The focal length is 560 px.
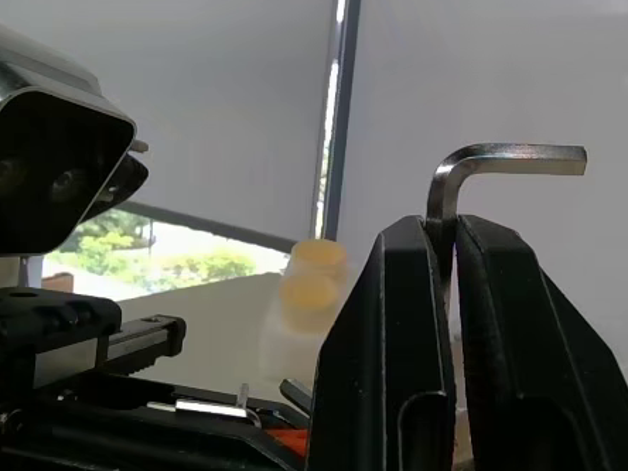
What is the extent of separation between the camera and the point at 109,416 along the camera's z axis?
4.12 inches

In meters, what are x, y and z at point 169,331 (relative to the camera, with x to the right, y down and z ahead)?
(-0.043, 0.029, 0.174)

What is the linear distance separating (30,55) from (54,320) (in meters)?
0.054

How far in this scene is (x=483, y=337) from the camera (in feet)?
0.225

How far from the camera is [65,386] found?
0.117m

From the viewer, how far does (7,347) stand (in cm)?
10.5

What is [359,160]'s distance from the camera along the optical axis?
34.45 inches

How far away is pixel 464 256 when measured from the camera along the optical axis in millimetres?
83

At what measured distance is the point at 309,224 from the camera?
94.6cm

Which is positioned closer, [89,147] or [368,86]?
[89,147]

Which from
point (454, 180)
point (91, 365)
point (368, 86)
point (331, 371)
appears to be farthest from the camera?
point (368, 86)

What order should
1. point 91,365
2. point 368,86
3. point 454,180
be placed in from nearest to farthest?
point 454,180 < point 91,365 < point 368,86

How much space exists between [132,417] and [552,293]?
77 millimetres

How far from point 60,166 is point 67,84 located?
0.056 ft

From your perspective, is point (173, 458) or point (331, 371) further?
point (173, 458)

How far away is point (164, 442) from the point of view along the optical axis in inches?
3.93

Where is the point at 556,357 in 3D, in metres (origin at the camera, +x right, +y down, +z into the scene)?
(0.028, 0.014, 0.062)

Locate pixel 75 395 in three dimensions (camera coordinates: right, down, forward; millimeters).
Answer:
(-49, 33, 120)

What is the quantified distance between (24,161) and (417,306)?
84 mm

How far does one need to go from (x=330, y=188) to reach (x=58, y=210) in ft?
2.595

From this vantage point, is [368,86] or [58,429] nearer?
[58,429]

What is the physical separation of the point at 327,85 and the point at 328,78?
12 millimetres

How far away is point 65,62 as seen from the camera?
0.127 meters
